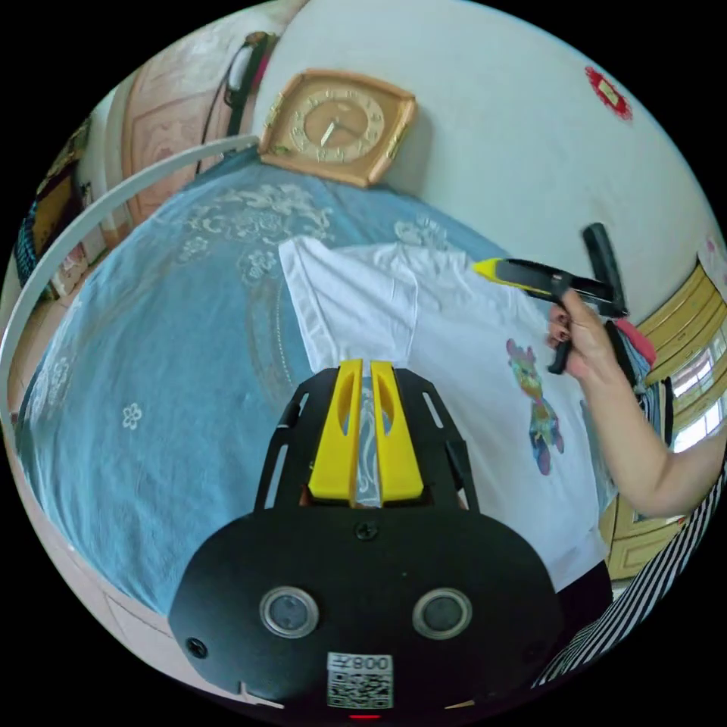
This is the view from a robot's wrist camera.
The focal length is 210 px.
At what distance from the camera does the point at <182, 427> appear (cm)?
Answer:
16.7 cm.
Let me check the distance from the point at <314, 200> to the point at <289, 232>. I need it in cm.
Answer:
19.4 cm.
From the camera, how far is the point at <375, 558> (cm)?
Answer:
4.1 cm.
need distance the point at <264, 448> to the point at <297, 280>
I need it in cm.
Answer:
23.6 cm.
From where the camera stands, is the point at <297, 280> or the point at <305, 188> closer?
Answer:
The point at <297, 280>.
